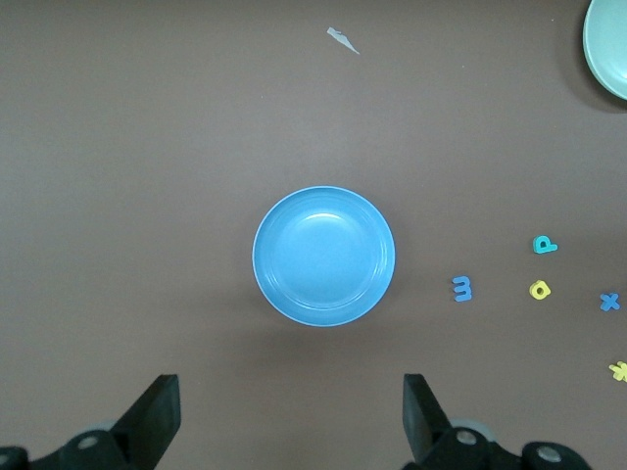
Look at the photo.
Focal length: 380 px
Relative to the camera, the blue plate at (324, 256) sits at a depth of 22 in.
Point (100, 350) sits 22 in from the camera.
As far as I can tell, point (425, 63) is 21 in from the camera.
Point (38, 125) appears at a camera distance of 21 in.
As far as I can tell, point (140, 245) is 22 in from the camera.
The photo places point (55, 183) at a depth of 21 in.
From where the picture was taken, point (97, 318) is about 22 in away.
